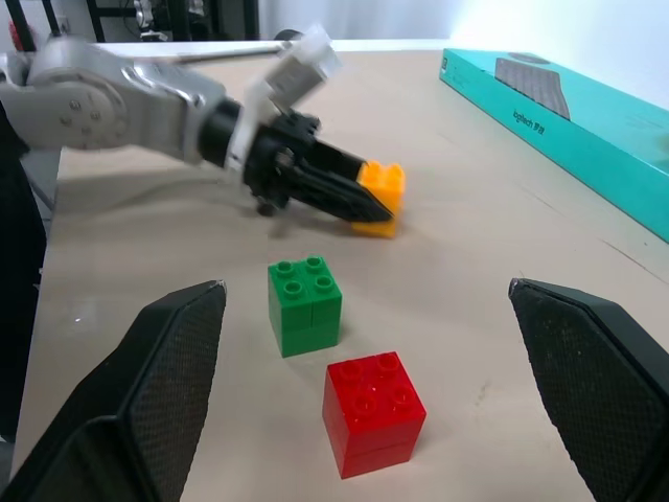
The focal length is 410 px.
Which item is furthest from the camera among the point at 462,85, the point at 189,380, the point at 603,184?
the point at 462,85

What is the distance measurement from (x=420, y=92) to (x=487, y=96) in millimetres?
92

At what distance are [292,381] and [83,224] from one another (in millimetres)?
190

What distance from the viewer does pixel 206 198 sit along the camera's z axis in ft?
1.036

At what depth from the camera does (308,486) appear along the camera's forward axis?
158 mm

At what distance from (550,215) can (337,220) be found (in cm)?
17.4

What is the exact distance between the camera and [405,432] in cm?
15.1

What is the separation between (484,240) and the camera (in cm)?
29.9

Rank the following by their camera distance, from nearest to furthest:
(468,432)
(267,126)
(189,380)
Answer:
(189,380), (468,432), (267,126)

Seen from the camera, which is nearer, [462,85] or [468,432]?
[468,432]

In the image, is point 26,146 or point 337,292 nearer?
point 337,292

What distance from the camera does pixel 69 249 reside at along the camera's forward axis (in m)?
0.260

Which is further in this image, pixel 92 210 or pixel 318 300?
pixel 92 210

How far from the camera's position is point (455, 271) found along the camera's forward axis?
0.268 m

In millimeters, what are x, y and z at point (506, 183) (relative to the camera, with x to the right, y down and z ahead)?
(159, -61, 376)

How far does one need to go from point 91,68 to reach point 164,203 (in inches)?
3.93

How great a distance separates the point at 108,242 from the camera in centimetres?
26.7

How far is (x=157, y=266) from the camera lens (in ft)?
0.830

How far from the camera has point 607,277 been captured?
0.895 ft

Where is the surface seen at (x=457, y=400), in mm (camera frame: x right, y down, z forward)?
(58, 69, 191)

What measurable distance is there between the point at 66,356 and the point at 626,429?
22.3 cm

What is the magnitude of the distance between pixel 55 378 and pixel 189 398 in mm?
157

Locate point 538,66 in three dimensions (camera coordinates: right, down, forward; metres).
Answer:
(0.292, -0.259, 0.582)
